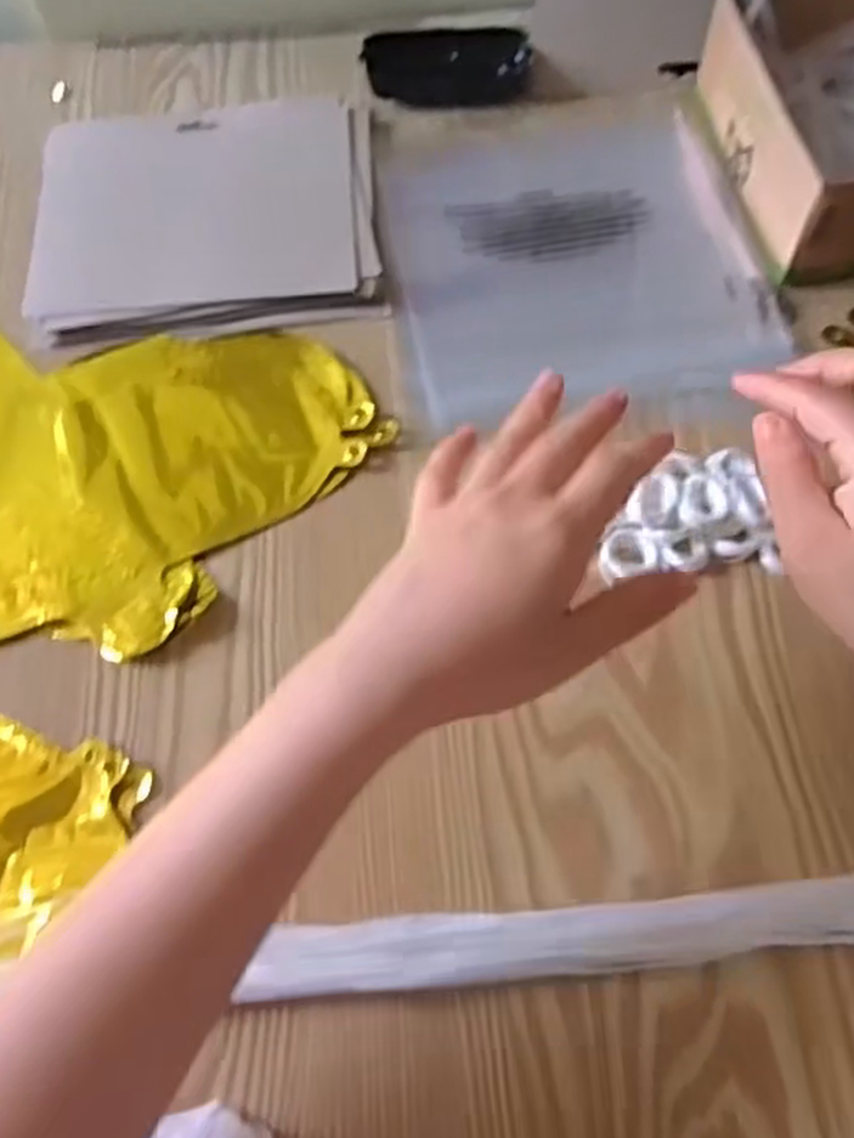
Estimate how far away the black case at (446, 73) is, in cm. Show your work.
Edge pixels: (365, 70), (531, 66)
True size: about 11.1 cm
Apparent size = sqrt((531 - 365)^2 + (70 - 66)^2) = 166 px
Focal length: about 930 px
Depth = focal length * true size / apparent size = 930 * 11.1 / 166 = 62.2 cm
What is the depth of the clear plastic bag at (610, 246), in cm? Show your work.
Edge pixels: (387, 285), (776, 287)
True size: about 23.2 cm
Apparent size = sqrt((776 - 387)^2 + (287 - 285)^2) = 389 px
Depth = focal length * true size / apparent size = 930 * 23.2 / 389 = 55.5 cm
